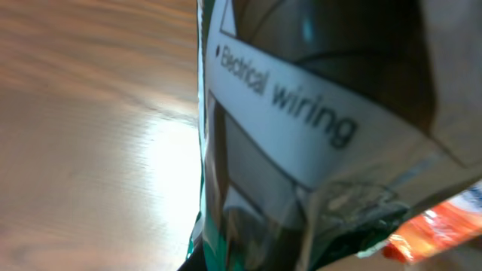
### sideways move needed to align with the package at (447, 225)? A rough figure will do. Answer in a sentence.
Centering the tool tip on the package at (447, 225) calls for a sideways translation of 14 centimeters to the right.

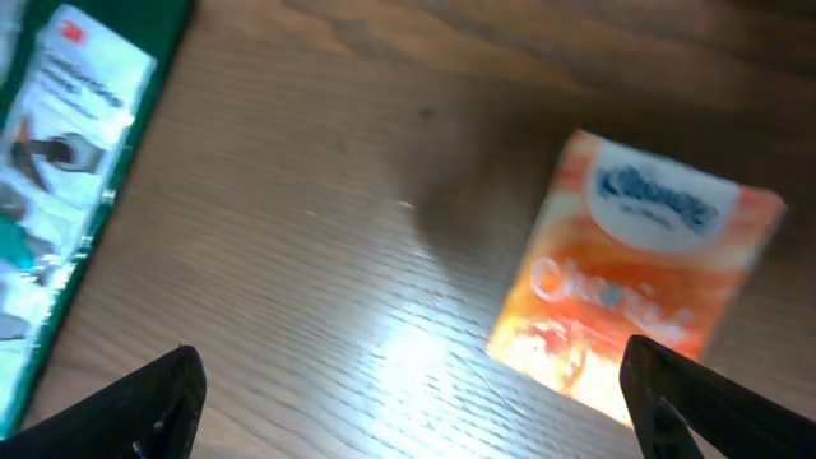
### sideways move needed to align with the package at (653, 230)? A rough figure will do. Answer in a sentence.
Centering the tool tip on the package at (653, 230) calls for a sideways translation of 7 centimeters to the right.

